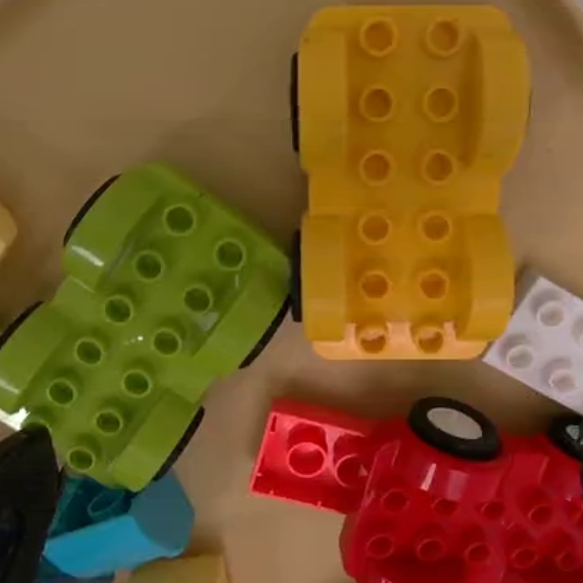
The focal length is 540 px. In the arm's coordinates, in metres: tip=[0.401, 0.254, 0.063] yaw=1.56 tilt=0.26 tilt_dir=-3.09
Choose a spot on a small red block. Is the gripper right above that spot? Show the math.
Small red block: at (310, 457)
Spot straight below the gripper: (324, 345)
Error right in the picture ≈ -0.005 m
Error up in the picture ≈ -0.047 m
Picture right, in the arm's axes = (cos(yaw), sin(yaw)) = (cos(1.56), sin(1.56)) = (0.011, 1.000)
Picture up, in the arm's axes = (-sin(yaw), cos(yaw)) = (-1.000, 0.011)
Move = error right × picture right + error up × picture up = -0.005 × (0.011, 1.000) + (-0.047) × (-1.000, 0.011) = (0.047, -0.006) m
Goal = tip + move = (0.401, 0.254) + (0.047, -0.006) = (0.448, 0.248) m
Length of the move = √(0.047² + (-0.006)²) = 0.047 m
Lined up (within 0.02 m)? 0.047 ≥ 0.02, so no
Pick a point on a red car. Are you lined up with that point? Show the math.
Red car: at (460, 500)
Spot straight below the gripper: (324, 345)
Error right in the picture ≈ 0.036 m
Error up in the picture ≈ -0.043 m
Picture right, in the arm's axes = (cos(yaw), sin(yaw)) = (cos(1.56), sin(1.56)) = (0.011, 1.000)
Picture up, in the arm's axes = (-sin(yaw), cos(yaw)) = (-1.000, 0.011)
Move = error right × picture right + error up × picture up = 0.036 × (0.011, 1.000) + (-0.043) × (-1.000, 0.011) = (0.043, 0.036) m
Goal = tip + move = (0.401, 0.254) + (0.043, 0.036) = (0.444, 0.290) m
Length of the move = √(0.043² + 0.036²) = 0.056 m
Lined up (within 0.02 m)? 0.056 ≥ 0.02, so no
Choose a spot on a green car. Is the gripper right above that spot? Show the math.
Green car: at (143, 321)
Spot straight below the gripper: (324, 345)
Error right in the picture ≈ -0.052 m
Error up in the picture ≈ 0.004 m
Picture right, in the arm's axes = (cos(yaw), sin(yaw)) = (cos(1.56), sin(1.56)) = (0.011, 1.000)
Picture up, in the arm's axes = (-sin(yaw), cos(yaw)) = (-1.000, 0.011)
Move = error right × picture right + error up × picture up = -0.052 × (0.011, 1.000) + 0.004 × (-1.000, 0.011) = (-0.005, -0.052) m
Goal = tip + move = (0.401, 0.254) + (-0.005, -0.052) = (0.396, 0.202) m
Length of the move = √((-0.005)² + (-0.052)²) = 0.052 m
Lined up (within 0.02 m)? 0.052 ≥ 0.02, so no
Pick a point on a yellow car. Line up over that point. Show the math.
Yellow car: at (409, 182)
Spot straight below the gripper: (324, 345)
Error right in the picture ≈ 0.022 m
Error up in the picture ≈ 0.043 m
Picture right, in the arm's axes = (cos(yaw), sin(yaw)) = (cos(1.56), sin(1.56)) = (0.011, 1.000)
Picture up, in the arm's axes = (-sin(yaw), cos(yaw)) = (-1.000, 0.011)
Move = error right × picture right + error up × picture up = 0.022 × (0.011, 1.000) + 0.043 × (-1.000, 0.011) = (-0.043, 0.022) m
Goal = tip + move = (0.401, 0.254) + (-0.043, 0.022) = (0.358, 0.276) m
Length of the move = √((-0.043)² + 0.022²) = 0.048 m
Lined up before the move (within 0.02 m)? 0.048 ≥ 0.02, so no
